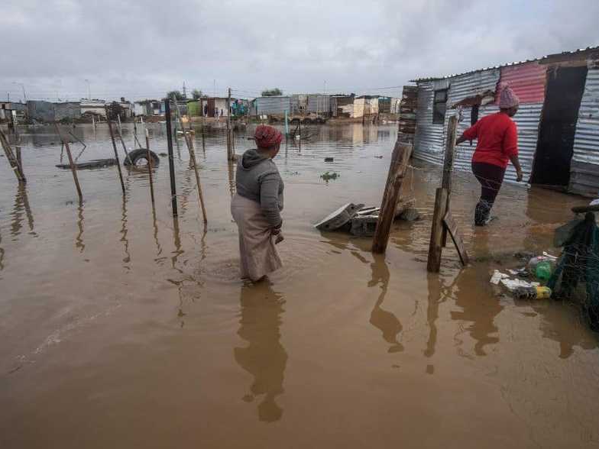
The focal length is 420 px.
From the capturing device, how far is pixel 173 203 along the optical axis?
8.14 metres

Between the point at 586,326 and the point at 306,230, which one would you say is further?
the point at 306,230

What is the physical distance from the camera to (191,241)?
6861 mm

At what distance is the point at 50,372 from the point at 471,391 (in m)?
3.25

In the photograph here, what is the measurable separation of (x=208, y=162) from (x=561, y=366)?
54.5ft

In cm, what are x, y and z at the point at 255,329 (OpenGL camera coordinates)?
(-42, -100, -398)

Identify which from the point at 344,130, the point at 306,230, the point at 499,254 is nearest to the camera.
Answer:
the point at 499,254

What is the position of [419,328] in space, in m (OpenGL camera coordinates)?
(1.14, -0.99, -3.98)

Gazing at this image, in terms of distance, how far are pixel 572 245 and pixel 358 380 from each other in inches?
108

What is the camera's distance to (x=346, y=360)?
11.4ft

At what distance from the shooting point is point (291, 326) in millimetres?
4035

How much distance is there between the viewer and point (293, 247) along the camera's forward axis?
6.45 metres

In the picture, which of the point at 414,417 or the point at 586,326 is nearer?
the point at 414,417

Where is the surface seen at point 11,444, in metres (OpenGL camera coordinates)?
(-1.81, -1.38, -2.59)

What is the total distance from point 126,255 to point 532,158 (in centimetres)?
1035

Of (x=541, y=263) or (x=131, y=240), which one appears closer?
(x=541, y=263)

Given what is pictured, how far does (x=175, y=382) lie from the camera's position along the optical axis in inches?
126

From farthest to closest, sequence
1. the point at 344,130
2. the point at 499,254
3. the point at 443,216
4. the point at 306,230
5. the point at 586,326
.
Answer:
1. the point at 344,130
2. the point at 306,230
3. the point at 499,254
4. the point at 443,216
5. the point at 586,326

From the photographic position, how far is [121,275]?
536cm

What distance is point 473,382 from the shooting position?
316 cm

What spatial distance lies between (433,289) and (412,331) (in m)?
1.00

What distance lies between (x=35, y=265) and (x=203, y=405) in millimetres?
4143

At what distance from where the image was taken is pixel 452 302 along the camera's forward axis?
176 inches
